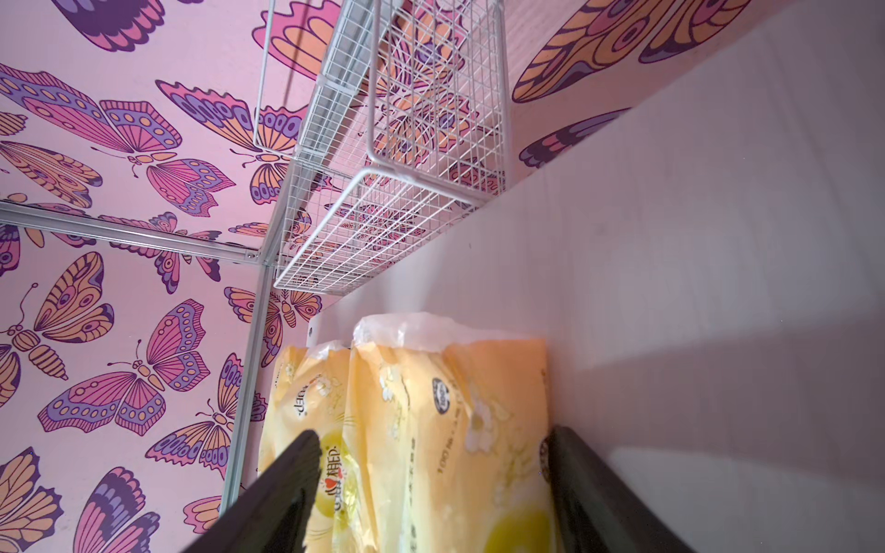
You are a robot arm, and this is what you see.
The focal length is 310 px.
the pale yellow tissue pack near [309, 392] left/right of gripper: left
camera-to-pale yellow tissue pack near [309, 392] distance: 186 millimeters
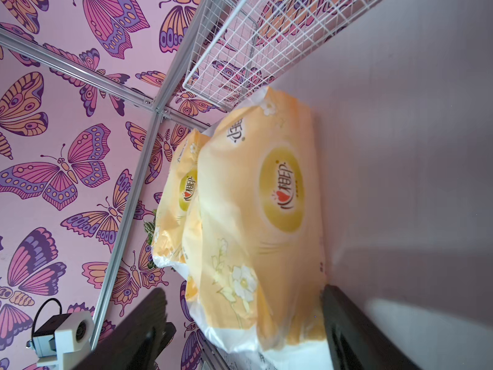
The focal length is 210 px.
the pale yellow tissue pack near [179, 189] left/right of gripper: left
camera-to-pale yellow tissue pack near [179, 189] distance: 204 millimeters
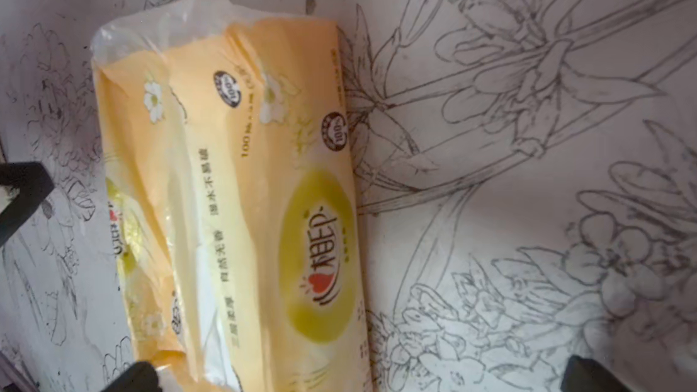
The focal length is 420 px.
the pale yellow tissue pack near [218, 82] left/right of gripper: left
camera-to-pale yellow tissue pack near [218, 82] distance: 108 millimeters
